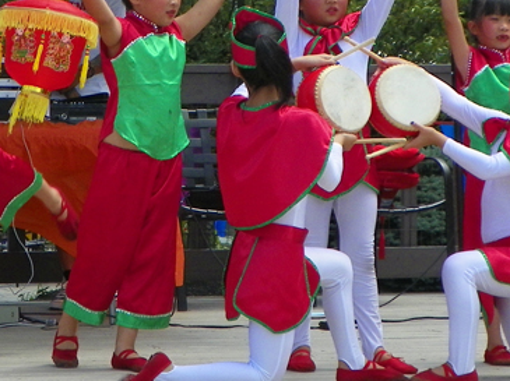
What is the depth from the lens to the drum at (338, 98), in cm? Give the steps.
Edge pixels: (303, 77), (369, 117)
True span across the line of sight ≈ 25.2 cm
Span in pixels = √((369 - 303)² + (117 - 77)²) = 77 px
Focal length ≈ 2320 px
Distance from the camera = focal length · true span / span in pixels = 2320 · 25.2 / 77 = 759.3 cm
